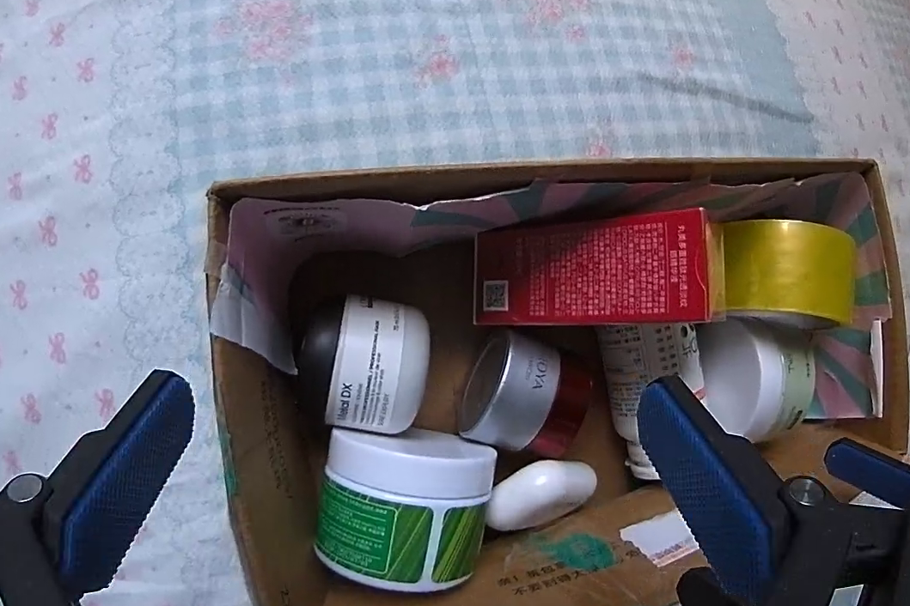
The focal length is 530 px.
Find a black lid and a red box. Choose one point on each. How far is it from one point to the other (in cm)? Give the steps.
Black lid: at (320, 343), depth ≈ 18.8 cm
Red box: at (639, 265), depth ≈ 18.0 cm
Gap across the image ≈ 12.0 cm
Depth gap = 18.8 − 18.0 = 0.8 cm
Distance = √(gap across the image² + depth gap²) = √(12.0² + 0.8²) = 12.0 cm
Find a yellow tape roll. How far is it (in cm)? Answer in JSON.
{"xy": [792, 273], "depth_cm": 18.8}
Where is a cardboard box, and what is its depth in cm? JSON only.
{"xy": [544, 590], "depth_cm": 16.5}
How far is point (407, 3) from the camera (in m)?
0.273
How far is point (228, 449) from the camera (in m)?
0.133
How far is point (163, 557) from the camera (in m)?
0.201
